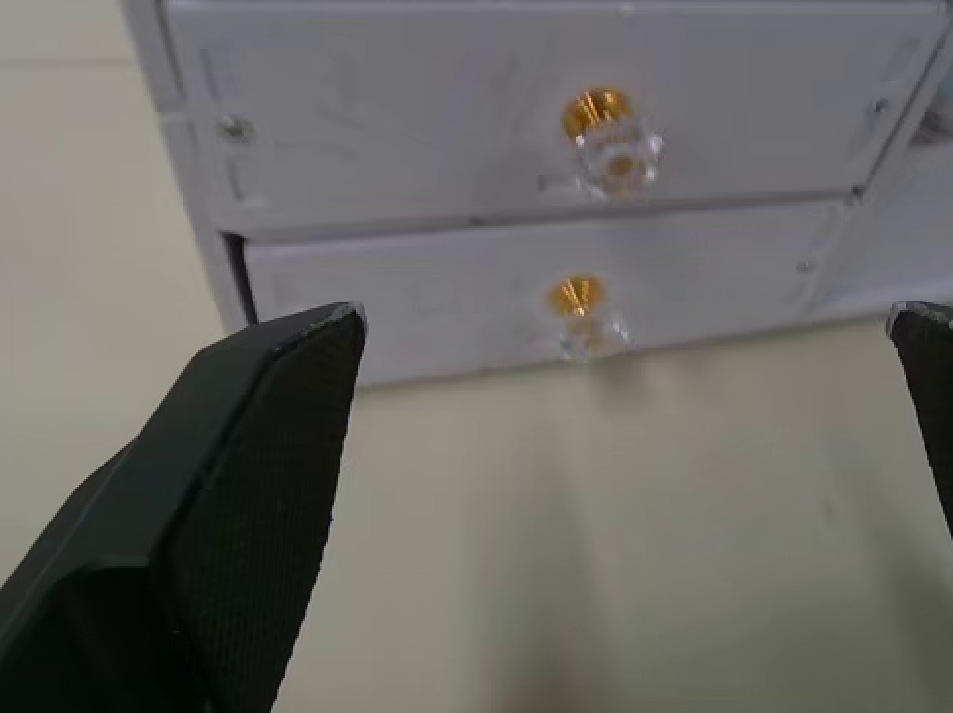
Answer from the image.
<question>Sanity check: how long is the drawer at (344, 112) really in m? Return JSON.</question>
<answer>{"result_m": 0.149}</answer>
